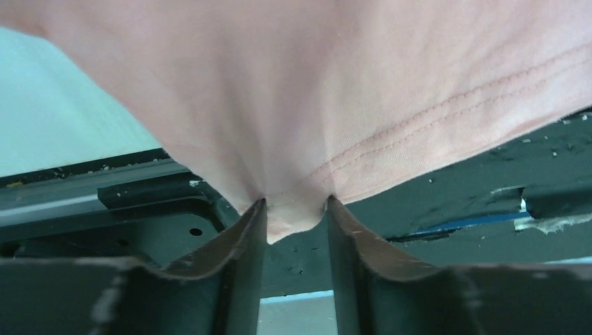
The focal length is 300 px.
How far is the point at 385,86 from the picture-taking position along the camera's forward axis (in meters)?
0.11

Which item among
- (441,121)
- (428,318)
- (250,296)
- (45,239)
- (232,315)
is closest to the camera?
(428,318)

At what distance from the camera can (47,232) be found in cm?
15.2

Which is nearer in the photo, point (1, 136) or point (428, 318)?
point (428, 318)

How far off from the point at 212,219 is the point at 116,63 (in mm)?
81

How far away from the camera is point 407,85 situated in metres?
0.11

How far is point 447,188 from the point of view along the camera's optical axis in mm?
148

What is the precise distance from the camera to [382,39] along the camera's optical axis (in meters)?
0.10

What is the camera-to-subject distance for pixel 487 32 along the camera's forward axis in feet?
0.33

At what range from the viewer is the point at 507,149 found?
0.13 metres

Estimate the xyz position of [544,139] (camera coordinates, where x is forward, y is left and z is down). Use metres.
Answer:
(0.131, -0.106, -0.013)

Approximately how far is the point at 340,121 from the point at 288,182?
3.5 centimetres

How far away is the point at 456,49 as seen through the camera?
0.339ft

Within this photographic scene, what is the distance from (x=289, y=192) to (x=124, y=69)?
7.7 centimetres

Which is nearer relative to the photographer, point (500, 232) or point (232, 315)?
point (232, 315)

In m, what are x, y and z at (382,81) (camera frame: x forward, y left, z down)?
(0.109, -0.030, -0.032)

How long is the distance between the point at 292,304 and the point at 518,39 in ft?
0.68

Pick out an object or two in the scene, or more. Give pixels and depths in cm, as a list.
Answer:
- t-shirt (314, 84): 10.8 cm
